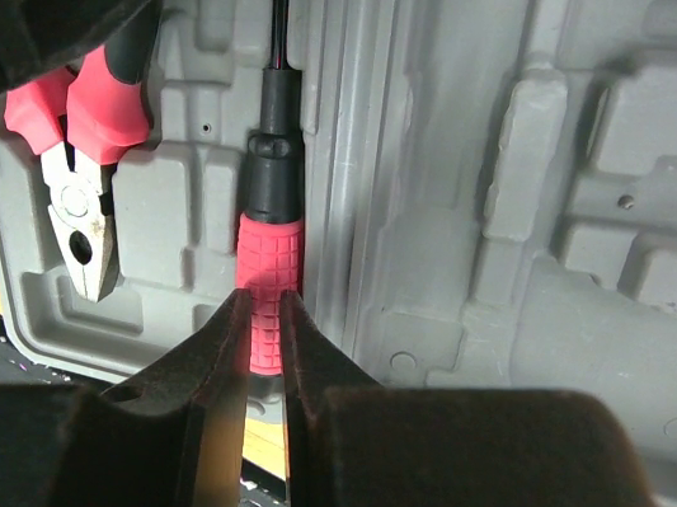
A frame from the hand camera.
If the robot turns its camera a little to the right, does the tool case at pixel column 501, row 83 move toward the middle of the view?
A) yes B) no

A

In a horizontally flipped print of this photo, which half, left or right, should you tell a friend to check for the part of the tool case at pixel column 501, row 83?
A) right B) left

B

